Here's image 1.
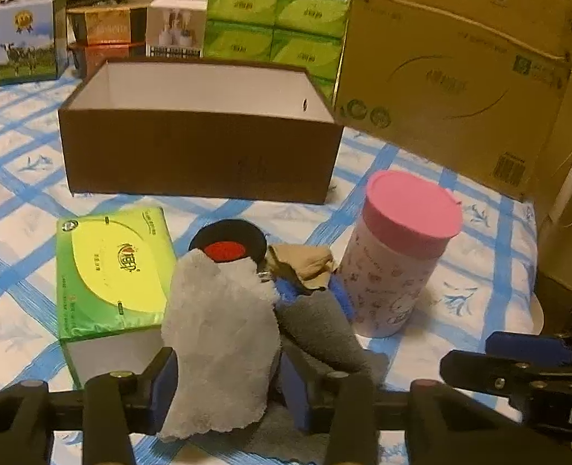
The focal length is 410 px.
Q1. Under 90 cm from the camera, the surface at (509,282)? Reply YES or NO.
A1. YES.

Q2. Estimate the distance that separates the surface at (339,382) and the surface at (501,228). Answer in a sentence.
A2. The direct distance between the surface at (339,382) and the surface at (501,228) works out to 58.9 cm.

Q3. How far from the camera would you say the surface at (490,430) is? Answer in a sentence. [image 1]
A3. The surface at (490,430) is at a depth of 6.9 cm.

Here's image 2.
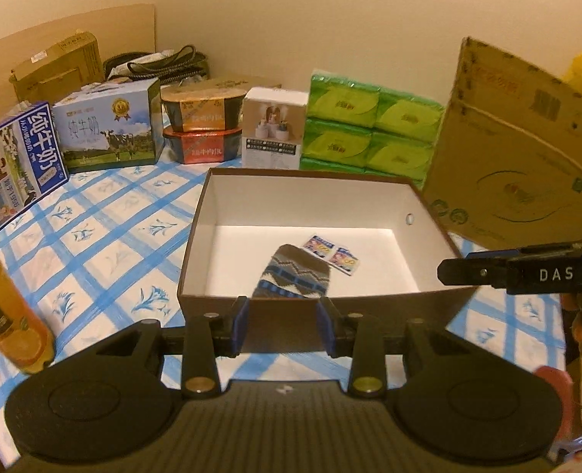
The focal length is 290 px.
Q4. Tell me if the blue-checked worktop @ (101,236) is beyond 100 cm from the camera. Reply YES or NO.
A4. NO.

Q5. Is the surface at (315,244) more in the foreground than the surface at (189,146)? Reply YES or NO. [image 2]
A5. YES.

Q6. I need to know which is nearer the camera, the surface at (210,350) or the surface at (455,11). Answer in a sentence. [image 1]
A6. Between the surface at (210,350) and the surface at (455,11), the one that comes first in depth is the surface at (210,350).

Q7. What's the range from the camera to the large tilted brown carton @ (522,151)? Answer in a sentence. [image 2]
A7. The camera is separated from the large tilted brown carton @ (522,151) by 38.1 cm.

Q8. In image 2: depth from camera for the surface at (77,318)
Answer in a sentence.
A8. Measured from the camera, the surface at (77,318) is 31.8 cm away.

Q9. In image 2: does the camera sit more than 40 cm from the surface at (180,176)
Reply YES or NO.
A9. YES.

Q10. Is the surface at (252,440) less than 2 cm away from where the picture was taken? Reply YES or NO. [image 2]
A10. NO.

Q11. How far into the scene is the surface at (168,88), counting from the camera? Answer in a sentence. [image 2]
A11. From the lens, the surface at (168,88) is about 98.1 cm away.

